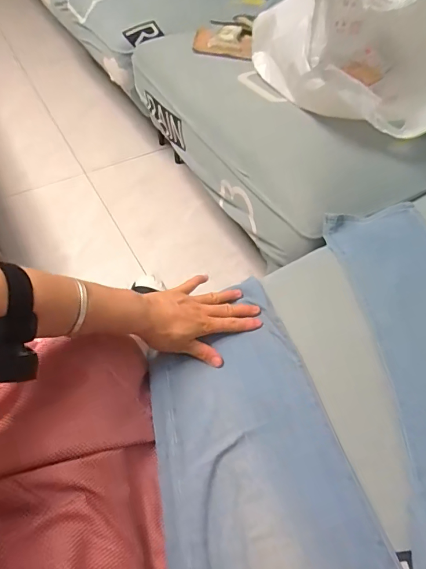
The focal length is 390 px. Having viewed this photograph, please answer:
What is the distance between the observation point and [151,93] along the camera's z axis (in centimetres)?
104.5

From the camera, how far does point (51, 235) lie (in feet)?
4.188

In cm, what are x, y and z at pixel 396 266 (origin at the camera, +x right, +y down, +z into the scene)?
(28.3, -2.8, 58.6)

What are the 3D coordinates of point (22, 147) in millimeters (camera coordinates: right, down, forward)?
(-687, -495, 1461)

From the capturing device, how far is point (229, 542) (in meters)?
0.399

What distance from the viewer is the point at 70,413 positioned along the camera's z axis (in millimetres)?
399

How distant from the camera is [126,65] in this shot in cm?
112.3

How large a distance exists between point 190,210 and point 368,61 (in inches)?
24.18

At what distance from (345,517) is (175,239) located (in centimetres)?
93.9

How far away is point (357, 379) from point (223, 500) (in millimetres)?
238

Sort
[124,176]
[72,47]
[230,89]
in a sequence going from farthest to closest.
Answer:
[72,47], [124,176], [230,89]

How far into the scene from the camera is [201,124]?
0.931m

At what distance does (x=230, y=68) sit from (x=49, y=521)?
983 mm

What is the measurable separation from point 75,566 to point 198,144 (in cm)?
85.1

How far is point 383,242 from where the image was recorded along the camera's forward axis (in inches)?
24.52

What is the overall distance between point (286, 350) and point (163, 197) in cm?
84.7

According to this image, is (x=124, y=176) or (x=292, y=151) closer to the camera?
(x=292, y=151)

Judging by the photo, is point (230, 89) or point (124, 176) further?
point (124, 176)

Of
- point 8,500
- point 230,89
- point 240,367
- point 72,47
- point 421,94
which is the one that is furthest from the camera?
point 72,47

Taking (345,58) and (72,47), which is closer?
(345,58)

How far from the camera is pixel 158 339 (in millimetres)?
482

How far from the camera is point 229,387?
49.6 centimetres

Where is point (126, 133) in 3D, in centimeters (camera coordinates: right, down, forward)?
(-30.8, -54.1, 142.3)
